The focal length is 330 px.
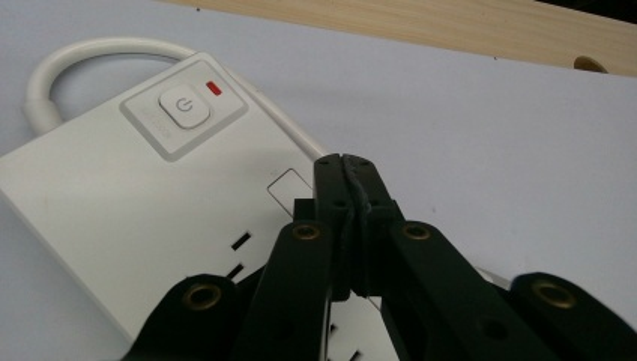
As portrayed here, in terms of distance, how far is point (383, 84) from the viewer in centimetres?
19.0

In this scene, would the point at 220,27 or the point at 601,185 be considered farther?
the point at 601,185

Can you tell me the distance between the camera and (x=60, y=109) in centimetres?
13.2

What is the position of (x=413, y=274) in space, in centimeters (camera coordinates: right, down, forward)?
(1.8, 1.8, 6.2)

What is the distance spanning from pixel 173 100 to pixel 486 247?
0.545 ft

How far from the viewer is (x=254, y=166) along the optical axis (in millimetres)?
124

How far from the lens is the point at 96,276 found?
98 millimetres

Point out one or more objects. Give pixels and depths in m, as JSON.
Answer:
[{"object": "power strip", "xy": [141, 218], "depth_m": 0.107}, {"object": "power button", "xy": [182, 107], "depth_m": 0.121}, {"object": "small red light", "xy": [212, 87], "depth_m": 0.128}, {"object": "sockets", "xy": [239, 254], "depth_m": 0.112}]

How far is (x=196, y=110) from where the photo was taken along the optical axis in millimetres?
122

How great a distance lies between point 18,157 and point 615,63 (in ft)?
1.50

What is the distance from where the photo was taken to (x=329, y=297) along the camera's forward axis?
2.49 inches

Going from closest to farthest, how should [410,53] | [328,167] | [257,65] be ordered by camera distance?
[328,167] < [257,65] < [410,53]

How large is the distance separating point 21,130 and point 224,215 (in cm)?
8.9

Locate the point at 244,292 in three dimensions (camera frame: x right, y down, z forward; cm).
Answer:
(-1.5, 2.2, 6.4)

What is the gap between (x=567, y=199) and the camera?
204 millimetres

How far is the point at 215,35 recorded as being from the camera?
16.8 centimetres

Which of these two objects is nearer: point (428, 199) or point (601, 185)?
point (428, 199)
